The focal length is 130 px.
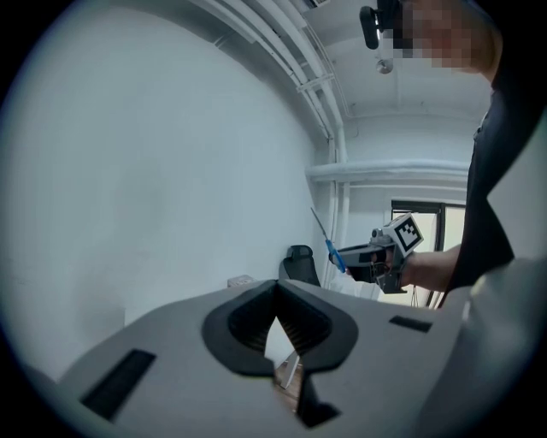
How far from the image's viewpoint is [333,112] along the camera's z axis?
1220 millimetres

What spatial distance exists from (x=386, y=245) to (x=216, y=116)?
3.393ft

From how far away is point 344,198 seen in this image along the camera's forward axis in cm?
158.4

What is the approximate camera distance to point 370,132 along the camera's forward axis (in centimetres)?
141.3

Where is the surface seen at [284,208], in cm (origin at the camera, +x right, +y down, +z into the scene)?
(10.2, -9.8, 129.3)

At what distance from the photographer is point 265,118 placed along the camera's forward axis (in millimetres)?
1005

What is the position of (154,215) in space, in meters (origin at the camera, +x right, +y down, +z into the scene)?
(-0.566, -0.014, 0.481)

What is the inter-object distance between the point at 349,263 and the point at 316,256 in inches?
68.74

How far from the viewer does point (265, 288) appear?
3.70 inches

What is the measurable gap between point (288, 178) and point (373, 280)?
1.237 meters

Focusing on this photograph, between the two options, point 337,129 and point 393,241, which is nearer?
point 393,241

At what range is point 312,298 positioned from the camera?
3.02 inches

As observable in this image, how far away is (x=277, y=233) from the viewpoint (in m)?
1.233

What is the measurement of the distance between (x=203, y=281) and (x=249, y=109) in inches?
51.94

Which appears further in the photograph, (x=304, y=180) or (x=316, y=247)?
(x=316, y=247)

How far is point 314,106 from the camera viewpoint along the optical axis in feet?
3.881

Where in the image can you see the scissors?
[324, 233]

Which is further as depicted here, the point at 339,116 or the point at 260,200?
the point at 339,116
